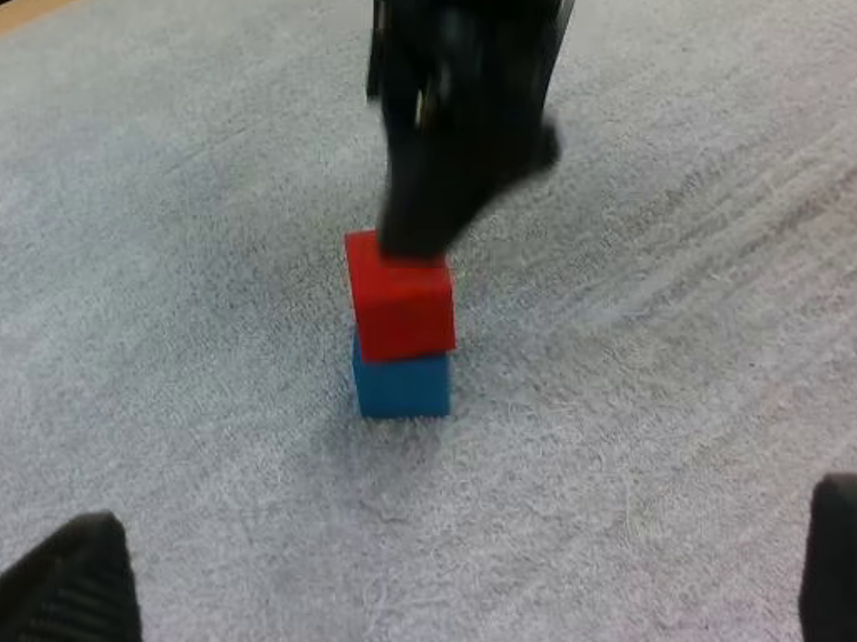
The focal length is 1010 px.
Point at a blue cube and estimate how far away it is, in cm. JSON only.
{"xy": [404, 384], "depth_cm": 41.9}
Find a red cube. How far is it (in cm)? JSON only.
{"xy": [400, 297], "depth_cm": 38.3}
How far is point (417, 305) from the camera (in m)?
0.387
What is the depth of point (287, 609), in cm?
38.0
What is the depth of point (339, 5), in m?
0.649
